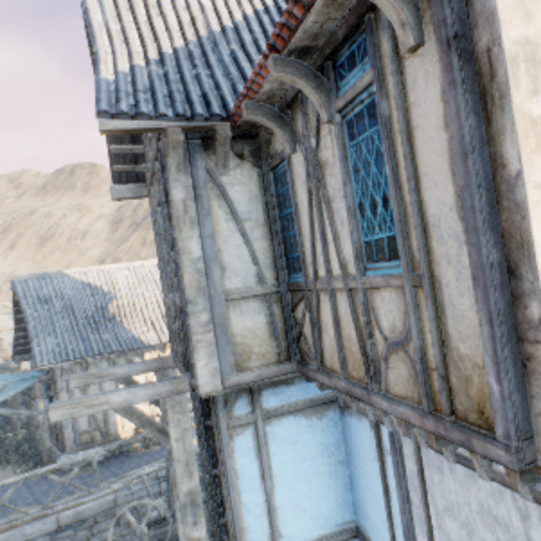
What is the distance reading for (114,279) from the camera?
76.8 ft

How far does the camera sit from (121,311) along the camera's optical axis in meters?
22.5

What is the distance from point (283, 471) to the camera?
758 cm

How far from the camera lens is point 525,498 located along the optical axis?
12.4 ft

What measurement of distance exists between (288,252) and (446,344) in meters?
3.53

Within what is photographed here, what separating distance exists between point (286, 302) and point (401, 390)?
2.93 m

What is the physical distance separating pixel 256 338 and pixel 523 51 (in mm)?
4902

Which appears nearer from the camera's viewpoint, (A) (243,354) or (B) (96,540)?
(A) (243,354)

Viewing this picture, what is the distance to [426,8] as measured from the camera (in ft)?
10.2

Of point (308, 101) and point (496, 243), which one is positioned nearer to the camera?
point (496, 243)

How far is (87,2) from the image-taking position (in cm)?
789

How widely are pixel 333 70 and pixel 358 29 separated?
1.99ft

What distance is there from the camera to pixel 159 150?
7094mm

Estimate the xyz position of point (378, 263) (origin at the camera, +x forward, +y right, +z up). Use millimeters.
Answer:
(4314, 833, 57)

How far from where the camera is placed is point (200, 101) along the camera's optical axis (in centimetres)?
660

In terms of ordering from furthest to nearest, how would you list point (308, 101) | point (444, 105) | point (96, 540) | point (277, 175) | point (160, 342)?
point (160, 342) > point (96, 540) > point (277, 175) > point (308, 101) > point (444, 105)

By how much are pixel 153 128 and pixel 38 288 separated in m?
17.3

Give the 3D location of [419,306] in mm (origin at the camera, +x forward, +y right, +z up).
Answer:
(3744, 1005, -240)

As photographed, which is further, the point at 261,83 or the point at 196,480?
the point at 196,480

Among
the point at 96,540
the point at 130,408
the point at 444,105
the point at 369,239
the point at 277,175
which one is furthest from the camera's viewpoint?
the point at 96,540

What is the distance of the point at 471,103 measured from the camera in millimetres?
2868

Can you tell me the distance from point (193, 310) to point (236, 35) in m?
3.79

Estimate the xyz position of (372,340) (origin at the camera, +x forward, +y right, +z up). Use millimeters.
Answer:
(4621, 846, -565)
